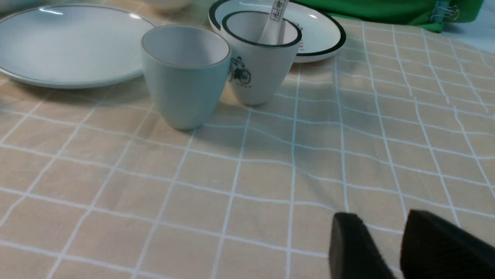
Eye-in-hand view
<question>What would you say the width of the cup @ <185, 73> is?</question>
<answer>~7 centimeters</answer>
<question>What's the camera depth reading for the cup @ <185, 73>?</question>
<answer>~27 centimeters</answer>
